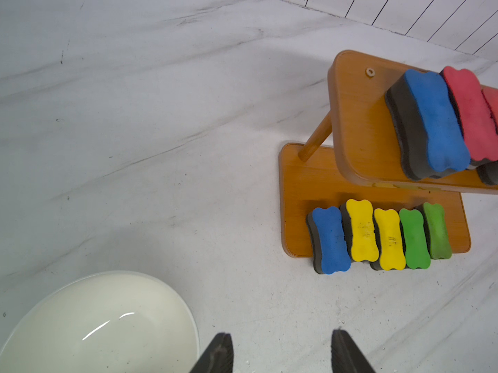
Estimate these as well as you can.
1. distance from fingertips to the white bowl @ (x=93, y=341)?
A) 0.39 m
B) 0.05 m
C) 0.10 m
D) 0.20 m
D)
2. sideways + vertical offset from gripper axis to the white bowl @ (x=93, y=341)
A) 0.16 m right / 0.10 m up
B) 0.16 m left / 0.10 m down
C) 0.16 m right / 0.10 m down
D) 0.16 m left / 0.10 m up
B)
